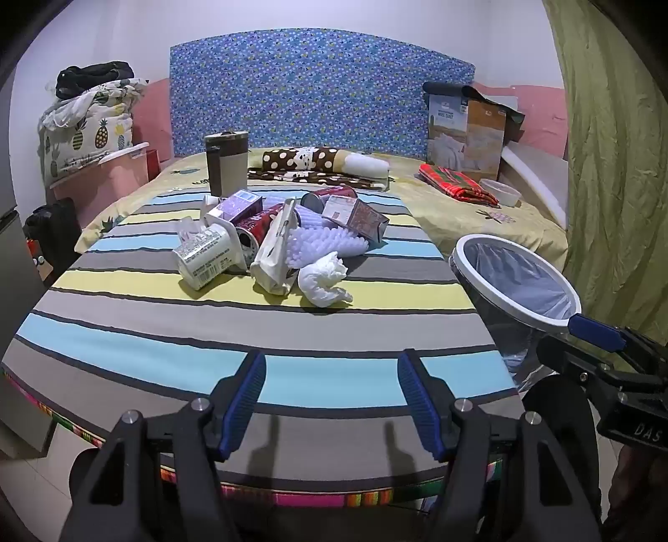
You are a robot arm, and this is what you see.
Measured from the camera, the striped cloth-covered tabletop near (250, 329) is 0.205 m away.
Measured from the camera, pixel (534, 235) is 0.703 m away.
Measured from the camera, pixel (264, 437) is 0.134 m away.
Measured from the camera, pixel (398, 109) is 1.248 m away.
